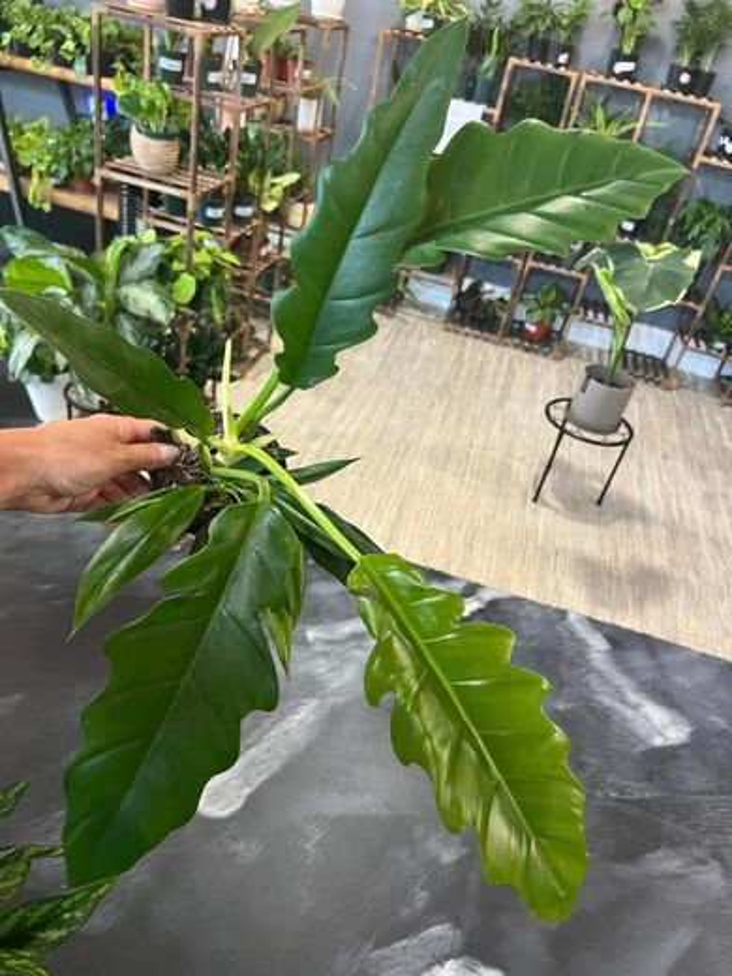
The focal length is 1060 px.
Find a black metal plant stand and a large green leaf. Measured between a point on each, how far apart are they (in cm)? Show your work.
Black metal plant stand: at (584, 436), depth ~ 274.1 cm
Large green leaf: at (181, 691), depth ~ 96.1 cm
Difference across the image ~ 79.8 cm
Depth difference = 274.1 - 96.1 = 178.0 cm
Distance = sqrt(difference across the image**2 + depth difference**2) = sqrt(79.8**2 + 178.0**2) = 195.1 cm
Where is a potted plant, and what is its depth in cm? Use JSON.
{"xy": [625, 303], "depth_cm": 205.3}
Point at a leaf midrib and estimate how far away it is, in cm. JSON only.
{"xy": [451, 695], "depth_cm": 97.6}
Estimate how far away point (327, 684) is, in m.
1.288
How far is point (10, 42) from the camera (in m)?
2.898
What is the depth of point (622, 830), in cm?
122.4
